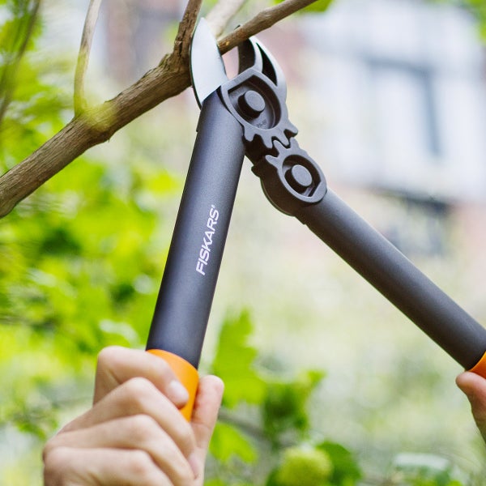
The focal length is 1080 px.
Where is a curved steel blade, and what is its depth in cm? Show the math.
Position in the image: (206, 62)
Endpoints: (200, 105), (203, 19)
Apparent size = sqrt((203 - 200)^2 + (105 - 19)^2) = 86 px
Physical size: about 6.4 cm
Distance from the camera = focal length * physical size / apparent size = 1080 * 6.4 / 86 = 80.4 cm
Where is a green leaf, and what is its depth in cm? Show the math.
Position in the image: (237, 363)
Endpoints: (232, 317), (242, 401)
Apparent size = sqrt((242 - 232)^2 + (401 - 317)^2) = 85 px
Physical size: about 8.6 cm
Distance from the camera = focal length * physical size / apparent size = 1080 * 8.6 / 85 = 109.3 cm
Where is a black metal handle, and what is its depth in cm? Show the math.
Position in the image: (200, 235)
Endpoints: (176, 354), (217, 91)
Apparent size = sqrt((217 - 176)^2 + (354 - 91)^2) = 266 px
Physical size: about 18.0 cm
Distance from the camera = focal length * physical size / apparent size = 1080 * 18.0 / 266 = 73.1 cm
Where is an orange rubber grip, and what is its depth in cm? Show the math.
Position in the image: (182, 376)
Endpoints: (167, 351), (189, 420)
Apparent size = sqrt((189 - 167)^2 + (420 - 351)^2) = 72 px
Physical size: about 4.7 cm
Distance from the camera = focal length * physical size / apparent size = 1080 * 4.7 / 72 = 70.5 cm
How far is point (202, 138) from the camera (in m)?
0.77
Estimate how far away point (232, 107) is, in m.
0.80
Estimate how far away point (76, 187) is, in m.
1.30
